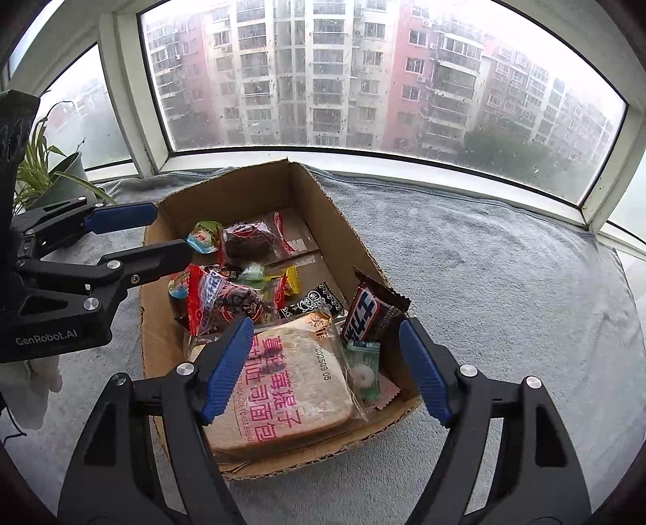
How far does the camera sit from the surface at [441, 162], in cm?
33.2 cm
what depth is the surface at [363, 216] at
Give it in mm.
292 mm
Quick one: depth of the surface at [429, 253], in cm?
25.7 cm
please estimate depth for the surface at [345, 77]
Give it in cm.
25.9 cm
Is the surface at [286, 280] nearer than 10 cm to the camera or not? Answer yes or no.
no
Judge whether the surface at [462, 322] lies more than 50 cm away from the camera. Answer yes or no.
no
